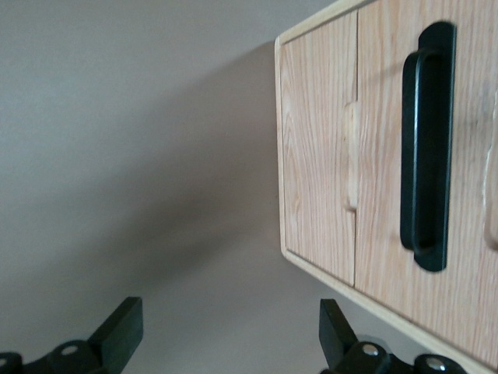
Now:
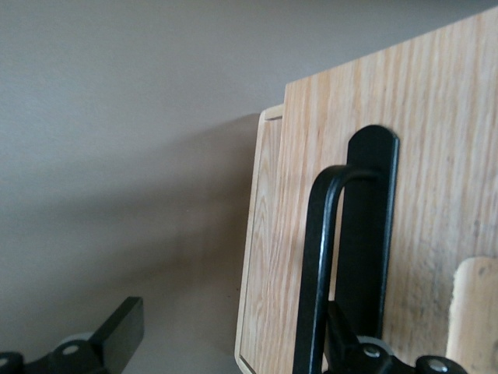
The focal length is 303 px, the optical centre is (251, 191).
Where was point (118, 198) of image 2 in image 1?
[171, 128]
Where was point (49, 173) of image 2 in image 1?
[116, 113]
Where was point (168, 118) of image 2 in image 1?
[198, 55]
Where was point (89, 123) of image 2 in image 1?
[138, 67]
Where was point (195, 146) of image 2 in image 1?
[224, 77]
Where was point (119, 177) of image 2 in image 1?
[168, 110]
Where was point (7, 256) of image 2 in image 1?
[101, 181]
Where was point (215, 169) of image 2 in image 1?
[244, 95]
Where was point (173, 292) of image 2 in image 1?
[225, 202]
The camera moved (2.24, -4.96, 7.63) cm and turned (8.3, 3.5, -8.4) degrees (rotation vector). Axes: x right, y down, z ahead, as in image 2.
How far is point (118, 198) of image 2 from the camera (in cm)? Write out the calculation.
In image 1: (171, 128)
Lens distortion: small
Without the rotation = (171, 128) rotated by (-8.3, -3.5, 8.4) degrees = (160, 160)
Parallax in x = 160 − 118 = 42 px
Pixels from centre = 160 − 251 = -91 px
Depth = (focal length × move right − pixels from centre × move ahead) / parallax = (303 × 2.24 − (-91) × 7.63) / 42 = (678.72 − (-694.33)) / 42 = 1373.05 / 42 = 32.7 cm
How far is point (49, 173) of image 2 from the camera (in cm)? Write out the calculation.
In image 1: (116, 113)
Lens distortion: small
Without the rotation = (116, 113) rotated by (-8.3, -3.5, 8.4) degrees = (108, 137)
Parallax in x = 108 − 49 = 59 px
Pixels from centre = 108 − 251 = -143 px
Depth = (focal length × move right − pixels from centre × move ahead) / parallax = (303 × 2.24 − (-143) × 7.63) / 59 = (678.72 − (-1091.09)) / 59 = 1769.81 / 59 = 30.0 cm
